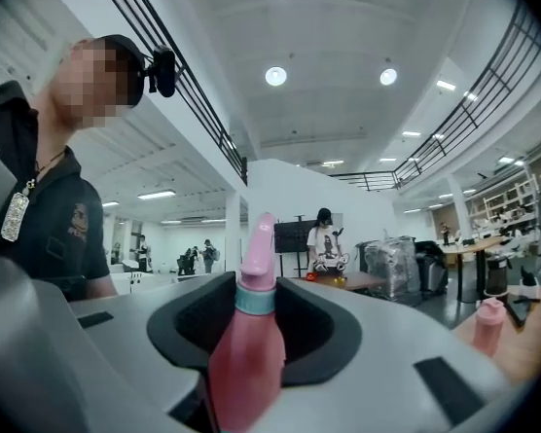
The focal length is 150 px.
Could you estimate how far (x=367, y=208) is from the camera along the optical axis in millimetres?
3295

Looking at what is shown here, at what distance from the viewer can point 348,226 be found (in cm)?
329.8

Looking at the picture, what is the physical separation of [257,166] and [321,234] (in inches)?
105.27

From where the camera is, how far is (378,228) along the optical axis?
3.219 metres

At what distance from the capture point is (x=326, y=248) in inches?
77.03

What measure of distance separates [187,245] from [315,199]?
5.217 metres

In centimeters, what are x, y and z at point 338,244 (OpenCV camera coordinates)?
(94.6, 40.2, 197.1)

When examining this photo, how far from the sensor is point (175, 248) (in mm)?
5477

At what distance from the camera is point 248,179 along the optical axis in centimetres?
384.7

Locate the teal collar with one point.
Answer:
(254, 298)

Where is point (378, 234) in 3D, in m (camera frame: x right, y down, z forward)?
(2.656, 0.490, 3.196)

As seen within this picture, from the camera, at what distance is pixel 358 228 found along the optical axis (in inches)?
128.43

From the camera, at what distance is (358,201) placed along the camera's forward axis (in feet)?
10.931
